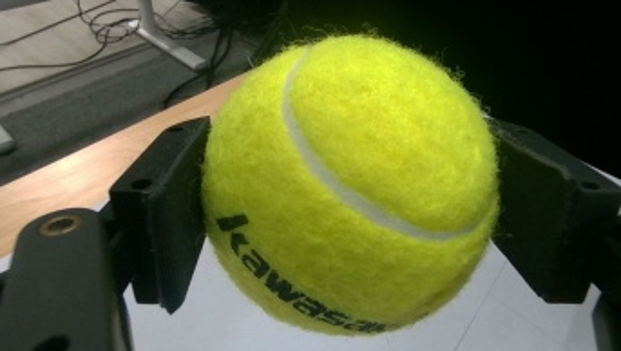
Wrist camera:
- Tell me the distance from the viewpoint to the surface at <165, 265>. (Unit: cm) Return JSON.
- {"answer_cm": 8.0}
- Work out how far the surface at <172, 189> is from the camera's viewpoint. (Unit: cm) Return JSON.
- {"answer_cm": 8.1}
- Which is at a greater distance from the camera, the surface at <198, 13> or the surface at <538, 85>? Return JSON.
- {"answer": "surface at <198, 13>"}
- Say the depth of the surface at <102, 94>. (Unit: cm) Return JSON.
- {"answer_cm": 152.0}
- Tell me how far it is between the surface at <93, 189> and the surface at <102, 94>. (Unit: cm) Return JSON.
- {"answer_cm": 132.3}
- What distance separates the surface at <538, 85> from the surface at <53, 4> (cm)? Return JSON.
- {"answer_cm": 226.2}
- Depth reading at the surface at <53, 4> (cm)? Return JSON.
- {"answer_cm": 201.9}
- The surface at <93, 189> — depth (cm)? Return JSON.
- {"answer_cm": 38.3}
